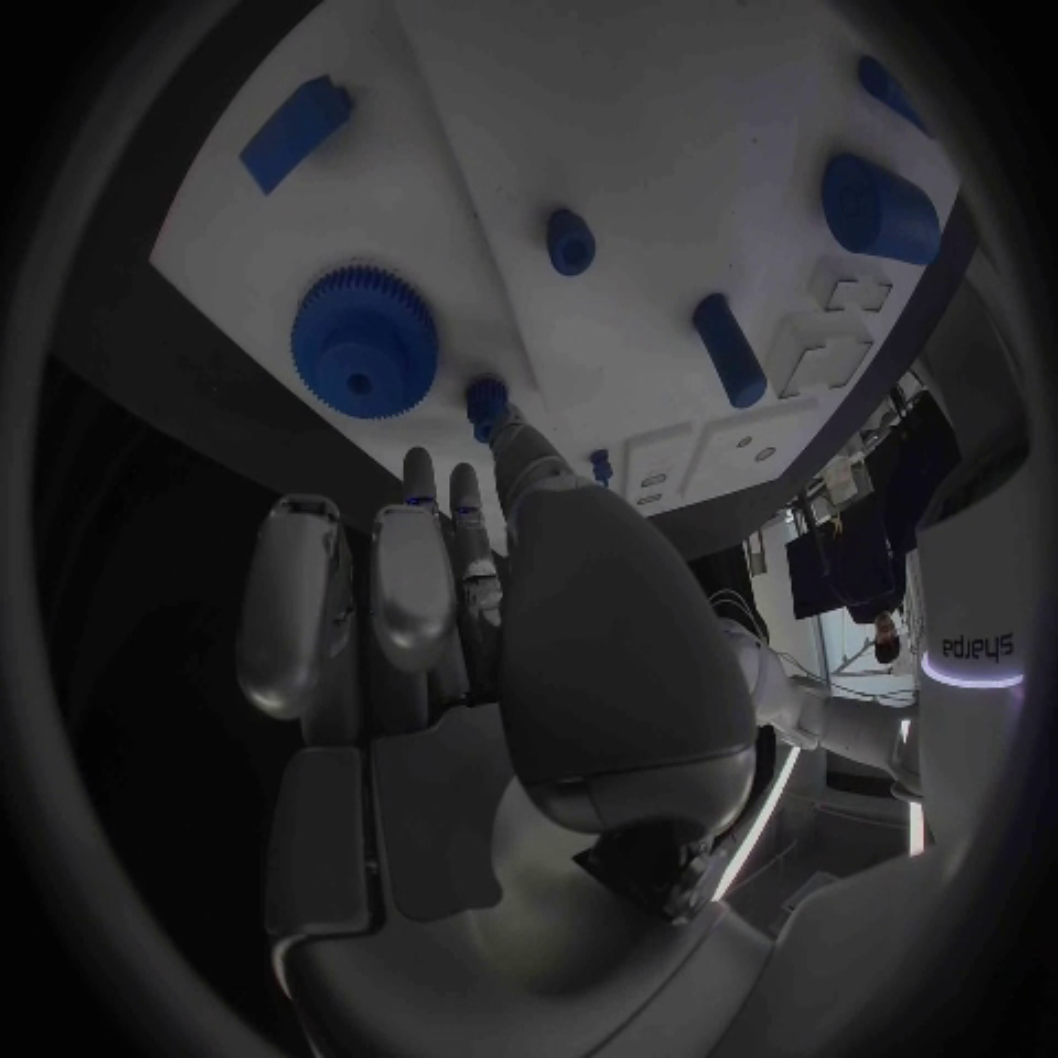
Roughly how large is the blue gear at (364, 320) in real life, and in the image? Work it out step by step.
Physical span ≈ 5.1 cm
Endpoints: (364, 265), (364, 417)
Span in the image = 417 - 265 = 152 px
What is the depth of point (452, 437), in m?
0.175
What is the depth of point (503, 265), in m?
0.082
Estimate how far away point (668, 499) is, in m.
0.299
